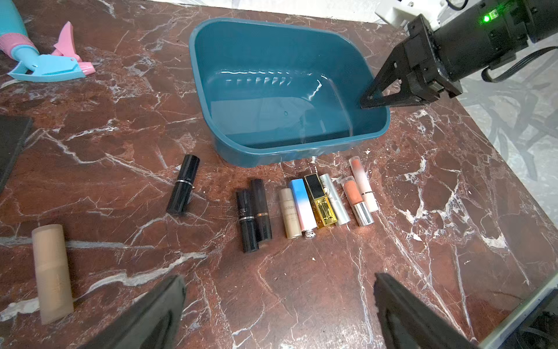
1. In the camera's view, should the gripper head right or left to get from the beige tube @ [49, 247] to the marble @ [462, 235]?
right
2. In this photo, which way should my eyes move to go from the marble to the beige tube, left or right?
left
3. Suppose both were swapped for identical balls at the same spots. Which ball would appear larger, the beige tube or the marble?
the beige tube
